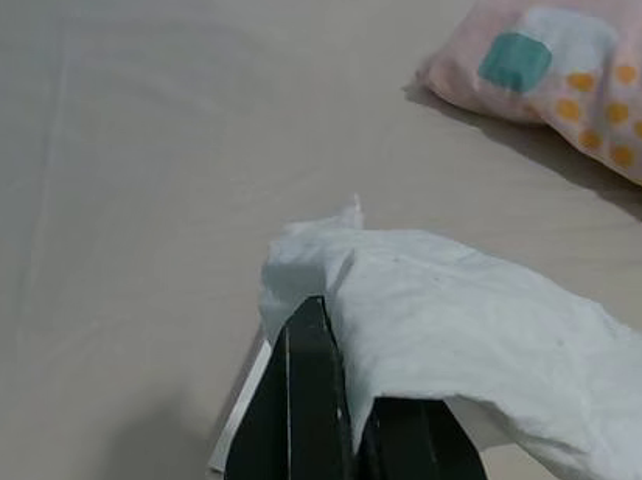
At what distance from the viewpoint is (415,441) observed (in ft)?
0.231

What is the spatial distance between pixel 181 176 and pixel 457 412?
450 millimetres

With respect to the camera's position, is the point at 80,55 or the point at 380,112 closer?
the point at 380,112

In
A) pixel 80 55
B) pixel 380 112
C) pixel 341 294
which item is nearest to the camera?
pixel 341 294

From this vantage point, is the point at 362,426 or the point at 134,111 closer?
the point at 362,426

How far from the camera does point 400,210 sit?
473mm

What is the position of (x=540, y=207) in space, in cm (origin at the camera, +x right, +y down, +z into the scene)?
(16.0, -2.4, 47.0)

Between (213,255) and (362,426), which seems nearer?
(362,426)

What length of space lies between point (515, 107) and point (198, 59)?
0.303 m

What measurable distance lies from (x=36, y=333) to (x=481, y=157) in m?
0.356

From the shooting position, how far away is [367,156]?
509 mm

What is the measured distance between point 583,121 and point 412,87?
0.158 metres

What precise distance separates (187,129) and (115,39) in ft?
0.578

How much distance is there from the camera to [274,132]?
20.94 inches

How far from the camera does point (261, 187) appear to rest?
494 millimetres

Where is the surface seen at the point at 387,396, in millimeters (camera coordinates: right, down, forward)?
(8, 18, 75)

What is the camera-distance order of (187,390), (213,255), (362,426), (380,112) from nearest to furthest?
1. (362,426)
2. (187,390)
3. (213,255)
4. (380,112)

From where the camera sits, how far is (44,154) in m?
0.530

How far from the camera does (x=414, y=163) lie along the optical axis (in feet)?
1.645

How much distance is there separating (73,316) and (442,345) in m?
0.394

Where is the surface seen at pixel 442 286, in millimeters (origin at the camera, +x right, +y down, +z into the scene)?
(19, 7, 100)

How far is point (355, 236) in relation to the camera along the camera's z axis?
12.5cm

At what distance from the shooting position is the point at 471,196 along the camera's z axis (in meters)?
0.478
